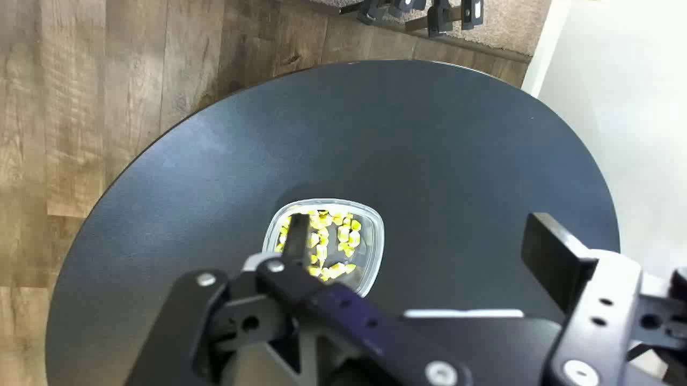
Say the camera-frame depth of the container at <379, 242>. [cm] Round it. 60
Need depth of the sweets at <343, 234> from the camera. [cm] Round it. 60
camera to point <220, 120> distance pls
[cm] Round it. 53
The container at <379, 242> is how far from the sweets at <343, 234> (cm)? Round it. 6
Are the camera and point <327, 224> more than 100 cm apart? No
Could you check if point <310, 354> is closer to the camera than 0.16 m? Yes
